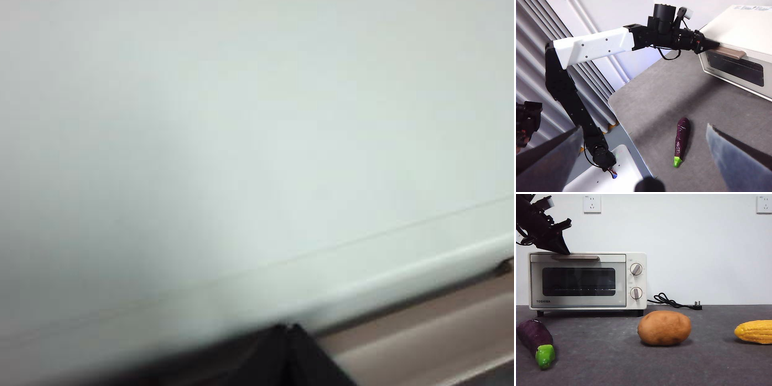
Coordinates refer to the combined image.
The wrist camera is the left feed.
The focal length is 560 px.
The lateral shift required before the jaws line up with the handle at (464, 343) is 45 mm to the right.
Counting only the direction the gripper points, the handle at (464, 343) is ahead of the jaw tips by 24 mm.
